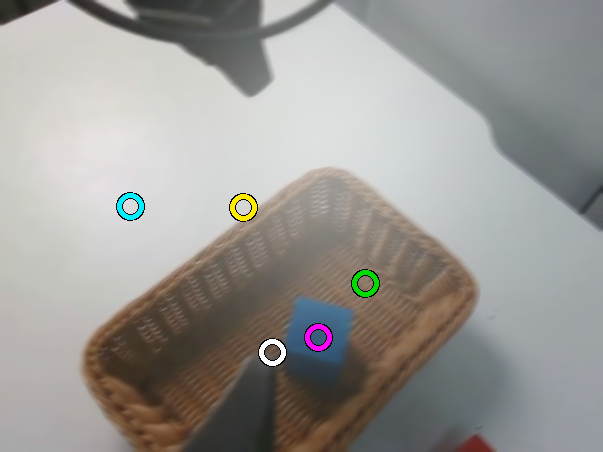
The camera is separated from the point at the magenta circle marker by 461 millimetres.
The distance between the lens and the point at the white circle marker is 510 millimetres.
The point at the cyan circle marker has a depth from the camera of 591 millimetres.
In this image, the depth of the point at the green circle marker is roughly 551 millimetres.
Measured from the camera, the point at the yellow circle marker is 600 millimetres away.
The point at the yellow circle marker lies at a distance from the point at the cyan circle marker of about 114 millimetres.
